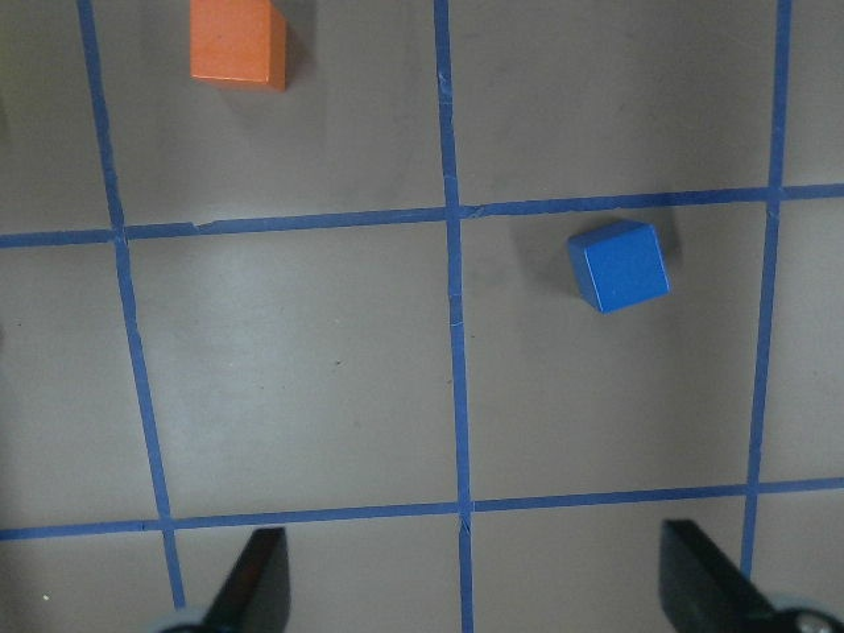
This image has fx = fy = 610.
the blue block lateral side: Right
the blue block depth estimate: 40.9 centimetres
